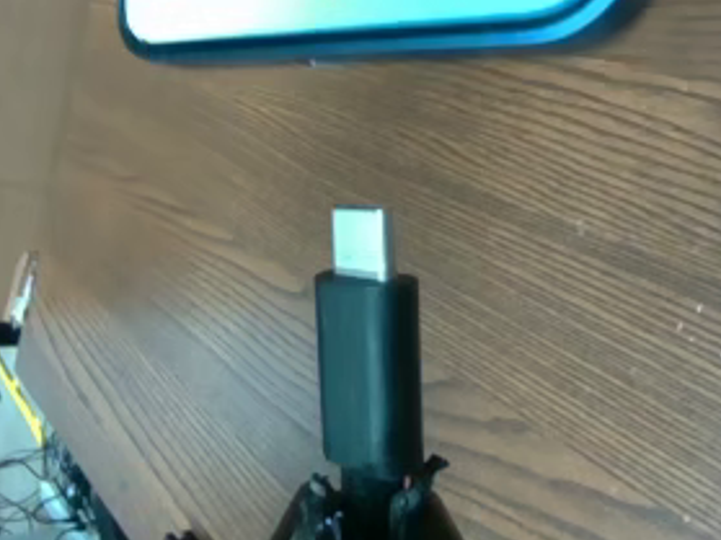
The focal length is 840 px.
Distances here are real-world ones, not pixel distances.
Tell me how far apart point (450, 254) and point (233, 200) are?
221mm

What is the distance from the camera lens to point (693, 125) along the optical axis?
0.328m

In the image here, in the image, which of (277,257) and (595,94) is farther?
(277,257)

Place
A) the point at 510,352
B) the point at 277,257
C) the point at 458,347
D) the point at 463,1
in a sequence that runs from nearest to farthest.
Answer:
the point at 463,1 → the point at 510,352 → the point at 458,347 → the point at 277,257

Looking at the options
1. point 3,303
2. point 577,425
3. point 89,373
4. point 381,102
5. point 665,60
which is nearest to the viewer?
point 665,60

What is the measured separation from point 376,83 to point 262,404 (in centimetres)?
21.8

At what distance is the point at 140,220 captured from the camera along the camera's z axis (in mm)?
710

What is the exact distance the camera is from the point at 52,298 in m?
0.845

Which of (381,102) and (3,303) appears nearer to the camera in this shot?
(381,102)

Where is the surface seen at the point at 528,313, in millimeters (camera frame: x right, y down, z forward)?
(78, 20, 388)

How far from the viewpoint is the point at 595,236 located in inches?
14.21

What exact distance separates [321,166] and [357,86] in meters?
0.055

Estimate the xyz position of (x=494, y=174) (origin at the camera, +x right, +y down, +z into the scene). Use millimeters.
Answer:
(66, -47, 409)

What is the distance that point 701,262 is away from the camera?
323mm

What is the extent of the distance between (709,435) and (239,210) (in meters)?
0.364

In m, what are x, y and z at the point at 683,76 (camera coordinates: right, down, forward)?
(0.132, -0.079, 0.333)

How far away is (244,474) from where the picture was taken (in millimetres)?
559

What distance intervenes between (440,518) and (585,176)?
0.306 m

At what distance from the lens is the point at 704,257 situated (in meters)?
0.322

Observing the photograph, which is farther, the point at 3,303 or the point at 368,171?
the point at 3,303

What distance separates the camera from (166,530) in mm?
632

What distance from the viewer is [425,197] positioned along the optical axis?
445 millimetres
